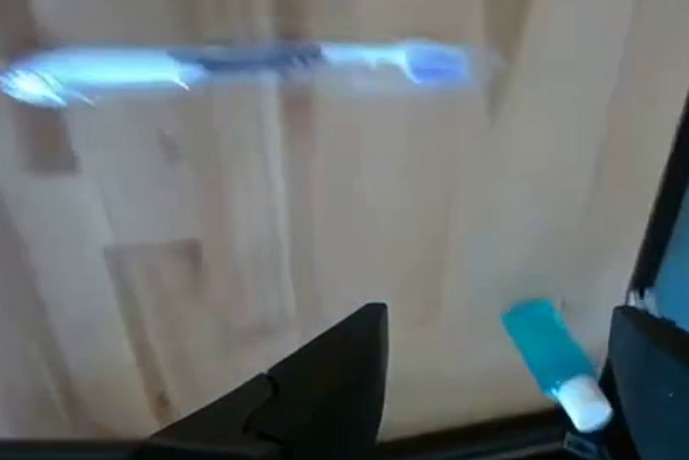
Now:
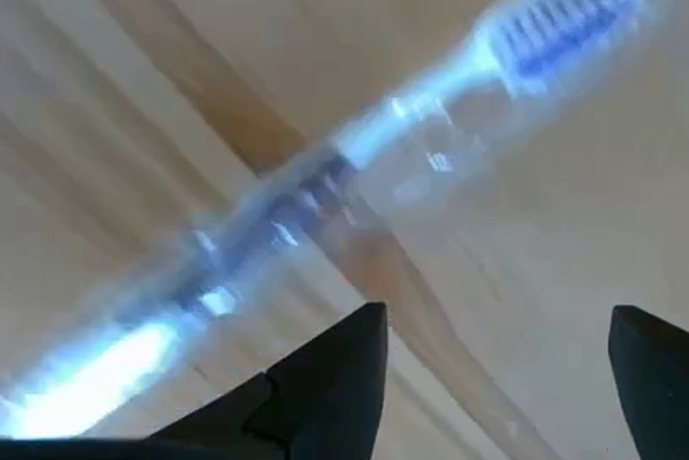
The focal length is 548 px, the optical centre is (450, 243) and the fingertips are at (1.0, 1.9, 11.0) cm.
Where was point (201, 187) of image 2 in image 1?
[247, 18]
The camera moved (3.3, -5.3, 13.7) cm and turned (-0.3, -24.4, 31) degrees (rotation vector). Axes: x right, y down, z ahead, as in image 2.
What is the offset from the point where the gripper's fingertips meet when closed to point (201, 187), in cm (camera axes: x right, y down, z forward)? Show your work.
In image 1: (247, 18)
Lens distortion: small
Corrected for the turn = (247, 18) rotated by (0.3, 24.4, -31) degrees = (400, 102)
Parallax in x = 400 - 201 = 199 px
Pixels from centre = 400 - 450 = -50 px
Depth = (focal length * move right - pixels from centre * move ahead) / parallax = (548 * 3.3 - (-50) * 13.7) / 199 = (1808.4 - (-685)) / 199 = 2493.4 / 199 = 12.5 cm
Right of the camera = (x - centre x) * depth / focal length = (201 - 450) * 12.5 / 548 = -5.7 cm
Down from the camera = (y - centre y) * depth / focal length = (187 - 243) * 12.5 / 548 = -1.3 cm
From the fingertips = (right, down, depth) - fingertips = (-5.7, -1.3, 12.5) - (1.0, 1.9, 11.0) = (-6.7, -3.2, 1.5) cm
Between the fingers? no
